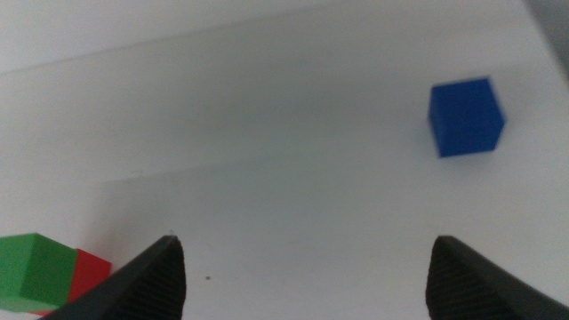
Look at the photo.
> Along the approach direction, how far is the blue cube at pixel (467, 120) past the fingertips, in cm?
Estimated 23.2 cm.
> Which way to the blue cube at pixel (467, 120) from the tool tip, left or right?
Right.
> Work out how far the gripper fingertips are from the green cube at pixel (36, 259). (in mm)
Around 284 mm, I'd say.
